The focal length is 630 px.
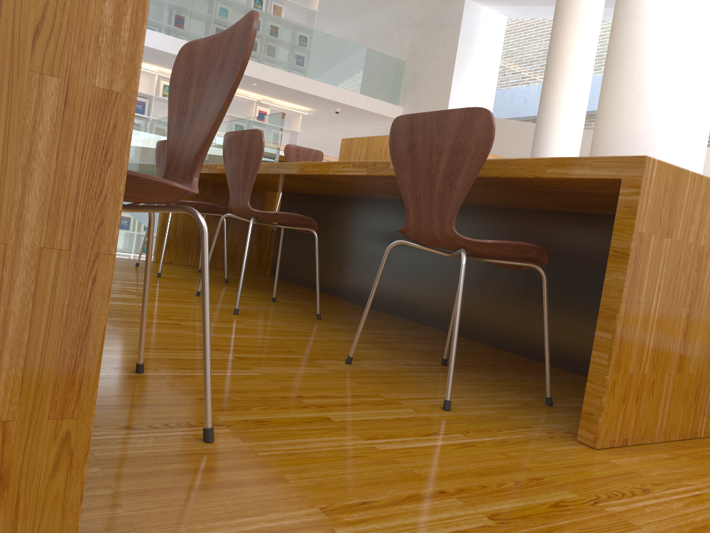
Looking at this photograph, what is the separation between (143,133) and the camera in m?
3.78

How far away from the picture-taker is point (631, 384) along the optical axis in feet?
4.37

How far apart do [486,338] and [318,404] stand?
137cm

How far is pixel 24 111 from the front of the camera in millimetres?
513

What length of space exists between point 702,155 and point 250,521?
7.67 ft

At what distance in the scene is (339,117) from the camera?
11.1 metres

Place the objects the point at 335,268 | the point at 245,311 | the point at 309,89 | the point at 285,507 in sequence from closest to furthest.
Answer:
the point at 285,507 → the point at 245,311 → the point at 335,268 → the point at 309,89

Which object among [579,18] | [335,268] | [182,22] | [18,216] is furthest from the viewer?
[182,22]

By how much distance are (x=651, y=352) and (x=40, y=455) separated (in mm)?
1220

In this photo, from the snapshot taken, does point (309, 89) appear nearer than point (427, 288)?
No

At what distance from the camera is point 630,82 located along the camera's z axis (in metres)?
2.43

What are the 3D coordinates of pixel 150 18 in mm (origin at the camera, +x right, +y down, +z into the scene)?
(-2661, -3235, 8185)

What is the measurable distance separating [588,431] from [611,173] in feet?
1.77

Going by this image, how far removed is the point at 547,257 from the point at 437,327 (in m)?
1.21

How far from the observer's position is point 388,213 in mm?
3167

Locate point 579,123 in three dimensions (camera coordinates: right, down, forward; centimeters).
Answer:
(202, -129, 568)

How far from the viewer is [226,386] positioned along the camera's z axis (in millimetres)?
1345

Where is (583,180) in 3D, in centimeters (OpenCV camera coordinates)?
(51, -19, 140)

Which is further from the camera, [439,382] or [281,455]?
[439,382]

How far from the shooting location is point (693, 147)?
2382mm

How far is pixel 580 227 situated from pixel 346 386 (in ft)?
3.85

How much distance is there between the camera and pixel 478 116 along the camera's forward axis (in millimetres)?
1437

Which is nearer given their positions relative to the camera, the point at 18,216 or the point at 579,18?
the point at 18,216
